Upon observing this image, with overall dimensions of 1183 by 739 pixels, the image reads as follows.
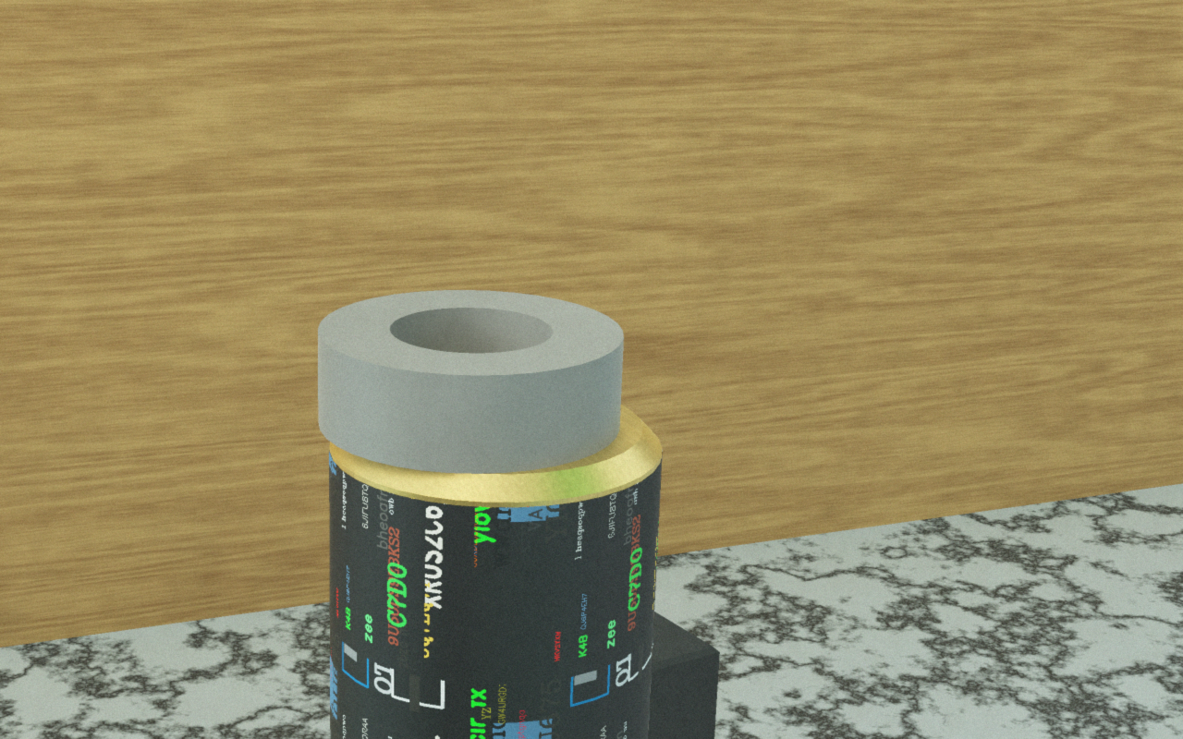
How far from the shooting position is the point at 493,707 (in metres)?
0.368

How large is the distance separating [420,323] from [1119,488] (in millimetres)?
3605

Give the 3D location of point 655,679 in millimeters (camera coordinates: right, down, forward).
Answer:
(48, 230, 1442)

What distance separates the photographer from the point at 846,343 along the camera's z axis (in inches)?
136.41

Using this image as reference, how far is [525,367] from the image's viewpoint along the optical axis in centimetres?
35.9

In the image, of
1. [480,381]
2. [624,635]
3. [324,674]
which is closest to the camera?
[480,381]

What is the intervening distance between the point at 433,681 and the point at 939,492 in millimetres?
3354

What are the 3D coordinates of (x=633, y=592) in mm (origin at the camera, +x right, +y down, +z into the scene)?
(8, 43, 378)

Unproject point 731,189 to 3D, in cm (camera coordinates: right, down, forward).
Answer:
(23.6, -30.3, 328.1)

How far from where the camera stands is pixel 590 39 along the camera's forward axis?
3098mm

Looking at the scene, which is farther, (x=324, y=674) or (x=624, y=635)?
(x=324, y=674)

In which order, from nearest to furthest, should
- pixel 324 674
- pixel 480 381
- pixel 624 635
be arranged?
1. pixel 480 381
2. pixel 624 635
3. pixel 324 674

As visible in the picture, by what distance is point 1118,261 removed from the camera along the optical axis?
3.662 meters

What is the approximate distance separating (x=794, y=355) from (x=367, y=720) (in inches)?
121.10

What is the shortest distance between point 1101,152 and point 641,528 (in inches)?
132.06

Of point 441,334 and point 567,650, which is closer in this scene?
point 567,650

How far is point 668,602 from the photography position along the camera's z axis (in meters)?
3.245

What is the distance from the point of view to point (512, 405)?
356 millimetres

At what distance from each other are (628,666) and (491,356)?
6.8cm

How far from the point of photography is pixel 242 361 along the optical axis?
301.8 centimetres

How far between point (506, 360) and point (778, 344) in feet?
10.057

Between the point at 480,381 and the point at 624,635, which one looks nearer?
the point at 480,381

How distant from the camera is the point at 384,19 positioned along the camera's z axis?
116.24 inches
